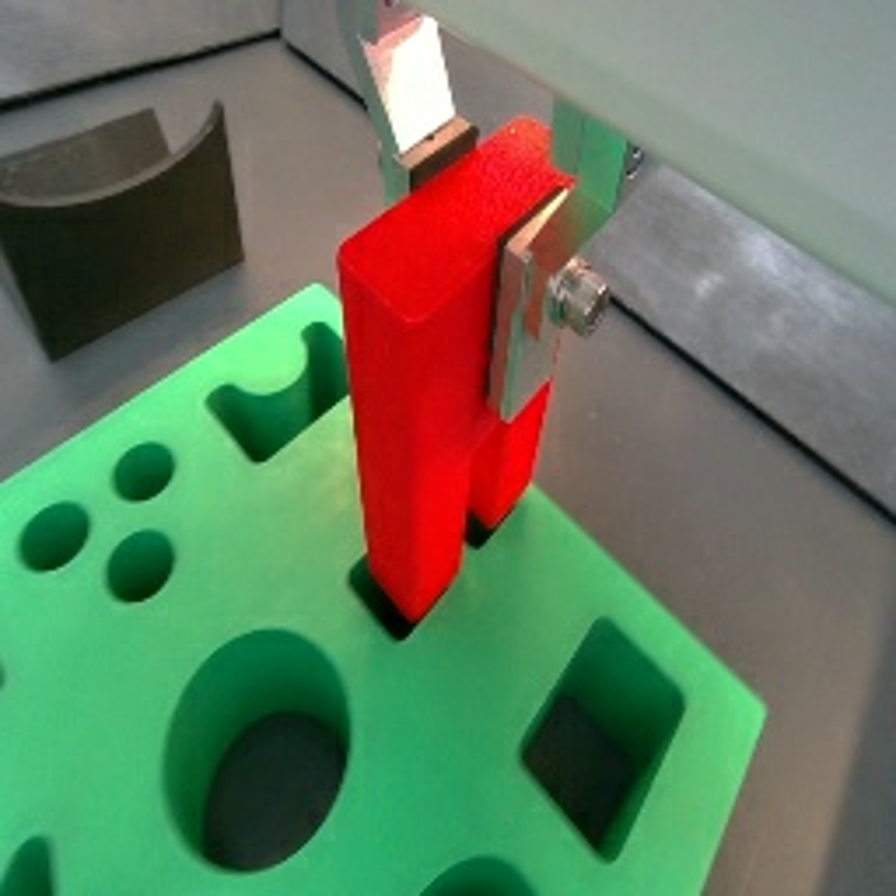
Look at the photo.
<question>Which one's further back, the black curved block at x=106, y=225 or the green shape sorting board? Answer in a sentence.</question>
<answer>Between the black curved block at x=106, y=225 and the green shape sorting board, the more distant from the lens is the black curved block.</answer>
